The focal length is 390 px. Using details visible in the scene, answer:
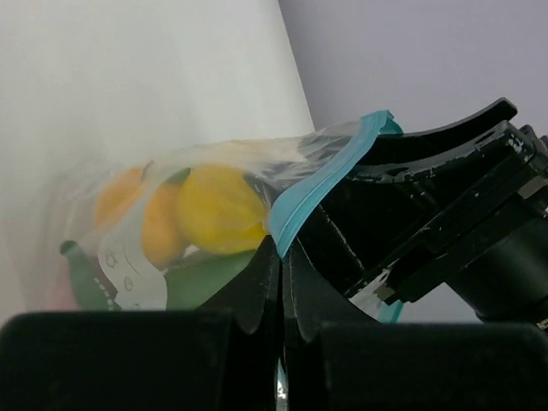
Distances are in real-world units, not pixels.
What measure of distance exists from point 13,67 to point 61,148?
7.5 centimetres

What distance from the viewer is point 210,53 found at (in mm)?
506

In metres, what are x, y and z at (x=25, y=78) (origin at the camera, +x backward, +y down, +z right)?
(-0.327, -0.108, -0.212)

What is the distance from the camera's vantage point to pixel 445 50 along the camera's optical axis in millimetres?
557

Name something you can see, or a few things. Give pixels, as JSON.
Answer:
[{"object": "fake food", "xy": [216, 207]}]

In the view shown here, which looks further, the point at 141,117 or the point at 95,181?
the point at 141,117

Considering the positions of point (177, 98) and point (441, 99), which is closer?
point (177, 98)

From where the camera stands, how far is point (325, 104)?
0.686 meters

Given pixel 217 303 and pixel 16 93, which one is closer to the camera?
pixel 217 303

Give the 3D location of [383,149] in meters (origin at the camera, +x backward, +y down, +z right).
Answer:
(-0.222, -0.033, 0.064)

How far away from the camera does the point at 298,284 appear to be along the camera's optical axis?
0.096m

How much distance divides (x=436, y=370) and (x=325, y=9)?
717 millimetres

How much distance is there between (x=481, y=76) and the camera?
0.537 meters

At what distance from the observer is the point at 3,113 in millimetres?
309

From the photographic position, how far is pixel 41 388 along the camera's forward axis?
31 millimetres

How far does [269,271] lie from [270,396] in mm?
39

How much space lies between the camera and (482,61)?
1.748ft

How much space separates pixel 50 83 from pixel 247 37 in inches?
12.39
